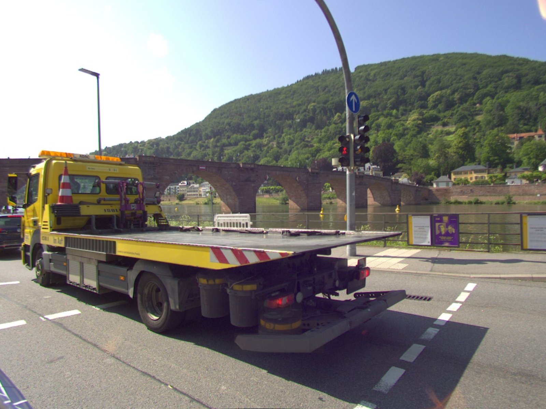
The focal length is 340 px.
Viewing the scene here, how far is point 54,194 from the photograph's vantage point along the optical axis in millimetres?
6315

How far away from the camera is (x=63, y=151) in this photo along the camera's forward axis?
7.36 m

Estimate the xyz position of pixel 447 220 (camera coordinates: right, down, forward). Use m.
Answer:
(4.88, 0.42, 9.73)

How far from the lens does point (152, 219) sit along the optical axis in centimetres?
727

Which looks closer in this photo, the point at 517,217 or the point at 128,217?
the point at 128,217

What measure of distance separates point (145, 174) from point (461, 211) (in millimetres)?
8364

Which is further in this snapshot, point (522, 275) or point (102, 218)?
point (102, 218)

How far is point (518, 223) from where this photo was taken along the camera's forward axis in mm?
9073

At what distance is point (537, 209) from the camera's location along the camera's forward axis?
8744mm

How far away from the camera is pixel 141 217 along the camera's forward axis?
7.31m

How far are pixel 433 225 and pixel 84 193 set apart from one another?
9.00 meters

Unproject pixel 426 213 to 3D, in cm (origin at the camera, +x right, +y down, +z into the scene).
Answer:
(441, 26, 1001)

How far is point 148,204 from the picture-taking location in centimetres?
726

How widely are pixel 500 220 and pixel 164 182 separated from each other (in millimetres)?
8631

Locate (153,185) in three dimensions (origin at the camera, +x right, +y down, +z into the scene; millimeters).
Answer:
(-2647, -411, 7410)

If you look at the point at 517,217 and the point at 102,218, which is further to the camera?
the point at 517,217

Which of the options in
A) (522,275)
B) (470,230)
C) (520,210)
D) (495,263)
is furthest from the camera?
(470,230)

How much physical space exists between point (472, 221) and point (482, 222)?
0.23 meters

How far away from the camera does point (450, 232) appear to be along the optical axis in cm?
972

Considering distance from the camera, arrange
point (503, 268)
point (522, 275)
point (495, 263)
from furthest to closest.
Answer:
point (495, 263) > point (503, 268) > point (522, 275)

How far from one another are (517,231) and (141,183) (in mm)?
9476

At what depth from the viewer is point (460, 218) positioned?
9.49 meters

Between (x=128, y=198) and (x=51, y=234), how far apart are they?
156 centimetres
